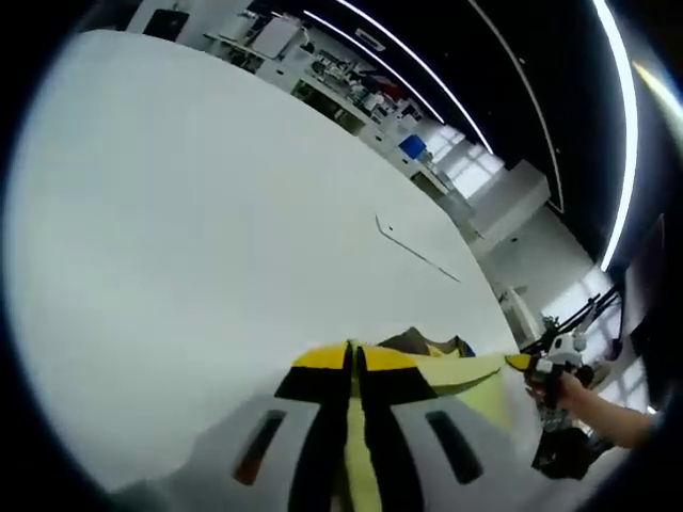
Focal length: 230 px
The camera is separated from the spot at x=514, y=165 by four thousand seventy-nine millimetres.
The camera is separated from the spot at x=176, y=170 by one hundred fifty-nine millimetres.
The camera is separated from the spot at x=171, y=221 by one hundred thirty-two millimetres.
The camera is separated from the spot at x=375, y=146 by two thousand one hundred sixty-two millimetres.
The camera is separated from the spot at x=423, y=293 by three hundred thirty-eight millimetres.
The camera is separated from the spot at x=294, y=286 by one hundred eighty-three millimetres.
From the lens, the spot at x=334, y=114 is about two thousand seven hundred ninety-four millimetres away.
